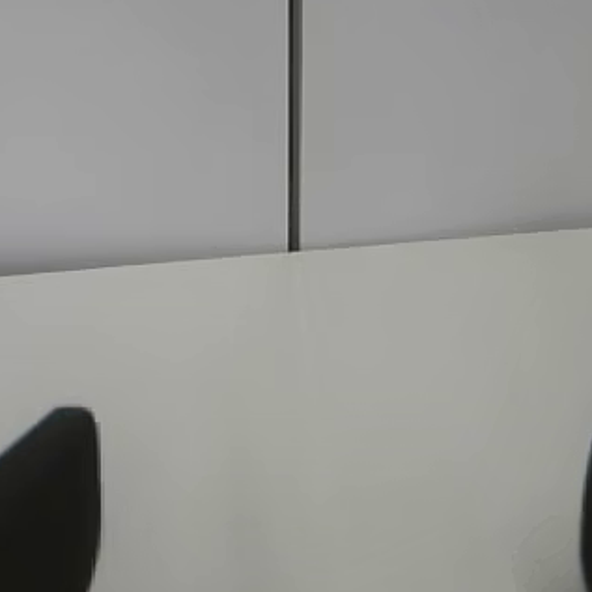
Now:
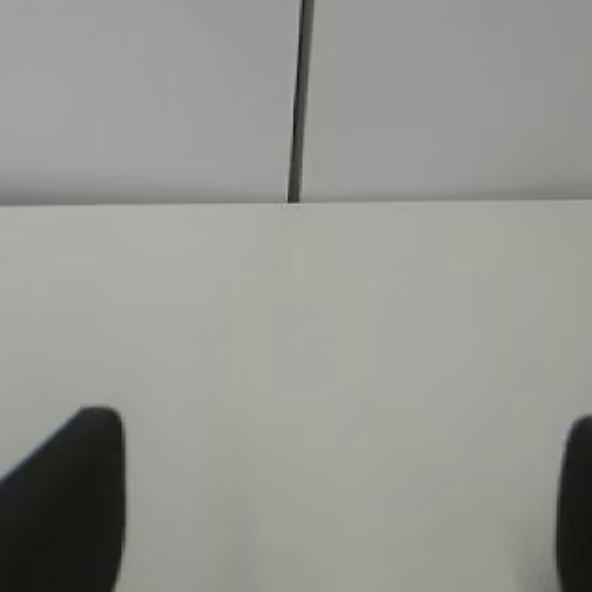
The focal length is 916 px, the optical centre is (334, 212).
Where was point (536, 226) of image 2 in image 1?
[530, 258]
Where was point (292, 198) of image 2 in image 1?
[292, 248]
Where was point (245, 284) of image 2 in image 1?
[251, 333]
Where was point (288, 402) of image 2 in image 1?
[298, 445]
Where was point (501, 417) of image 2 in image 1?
[503, 446]
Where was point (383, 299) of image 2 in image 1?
[385, 339]
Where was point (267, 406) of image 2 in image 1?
[278, 449]
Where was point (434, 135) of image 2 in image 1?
[424, 176]
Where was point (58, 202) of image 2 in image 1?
[69, 265]
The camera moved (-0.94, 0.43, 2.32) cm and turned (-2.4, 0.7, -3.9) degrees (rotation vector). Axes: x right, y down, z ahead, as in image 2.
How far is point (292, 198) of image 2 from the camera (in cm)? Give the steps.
In image 1: (292, 248)
Lens distortion: small
Corrected for the turn = (292, 248) rotated by (2.4, -0.7, 3.9) degrees = (280, 206)
Disparity in x = 280 - 292 = -12 px
Pixels from centre = 280 - 334 = -54 px
Depth = (focal length * move right - pixels from centre * move ahead) / disparity = (916 * (-0.94) - (-54) * 2.32) / (-12) = (-861.04 - (-125.28)) / (-12) = -735.76 / (-12) = 61.3 cm
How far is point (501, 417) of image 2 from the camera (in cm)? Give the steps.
In image 1: (503, 446)
Lens distortion: small
Corrected for the turn = (503, 446) rotated by (2.4, -0.7, 3.9) degrees = (475, 416)
Disparity in x = 475 - 501 = -26 px
Pixels from centre = 475 - 334 = 141 px
Depth = (focal length * move right - pixels from centre * move ahead) / disparity = (916 * (-0.94) - 141 * 2.32) / (-26) = (-861.04 - 327.12) / (-26) = -1188.16 / (-26) = 45.7 cm
